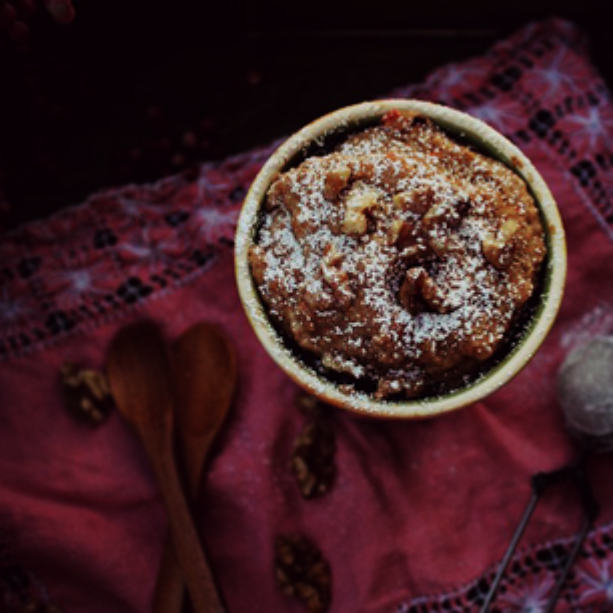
Q1. Jaw opening for the ceramic ramekin at [475, 141]?
A1. 9.8 cm.

